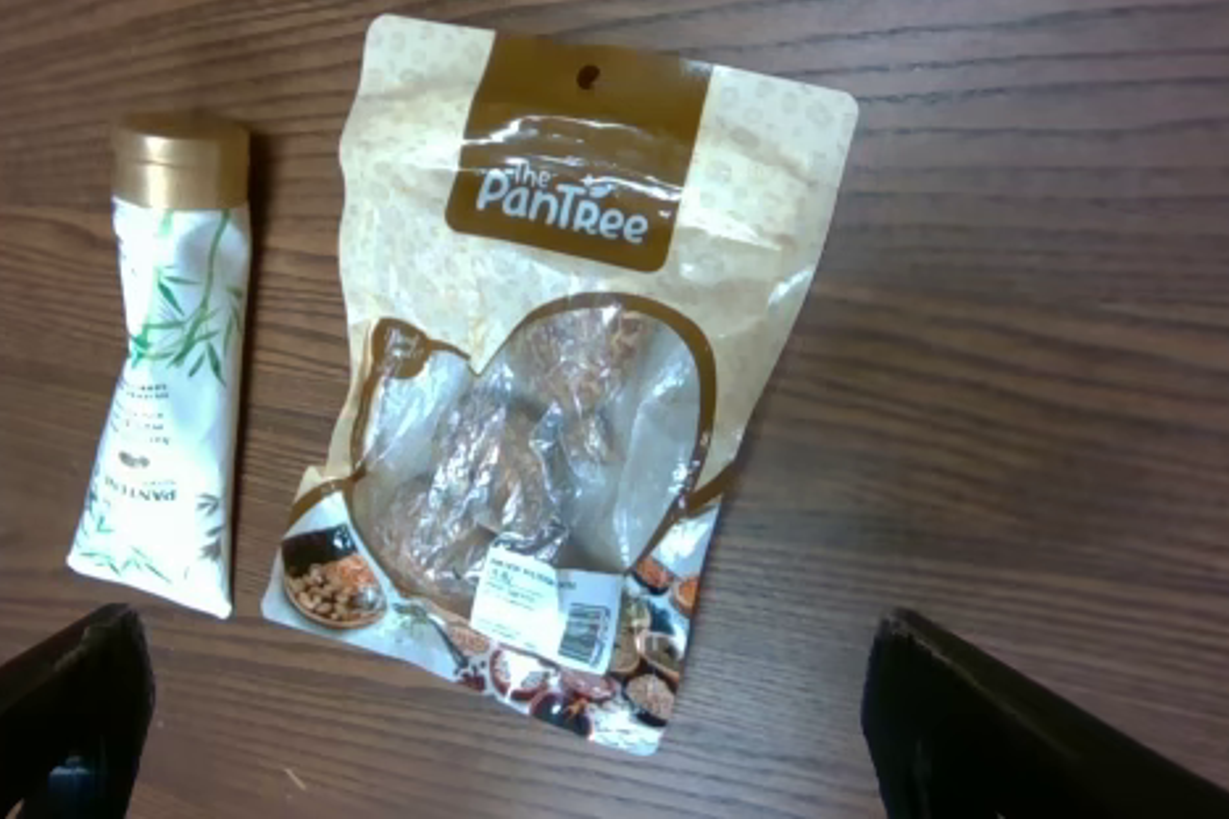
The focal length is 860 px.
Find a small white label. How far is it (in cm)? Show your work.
Pixel: (543, 609)
Edge pixels: (478, 594), (613, 627)
Span in pixels = √((613 − 478)² + (627 − 594)²) = 139 px
Physical span ≈ 4.7 cm
Depth = focal length × physical span ÷ span in pixels = 860 × 4.7 ÷ 139 = 29.1 cm
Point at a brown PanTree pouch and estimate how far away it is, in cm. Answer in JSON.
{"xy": [596, 183], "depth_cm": 26.1}
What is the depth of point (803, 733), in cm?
29.2
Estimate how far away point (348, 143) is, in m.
0.28
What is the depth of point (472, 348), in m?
0.29
